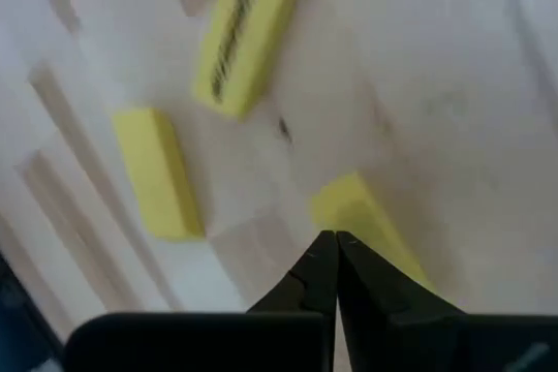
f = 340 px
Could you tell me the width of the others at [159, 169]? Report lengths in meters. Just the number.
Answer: 0.023
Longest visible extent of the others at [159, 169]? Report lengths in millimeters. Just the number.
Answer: 54
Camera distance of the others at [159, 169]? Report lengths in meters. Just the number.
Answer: 0.131
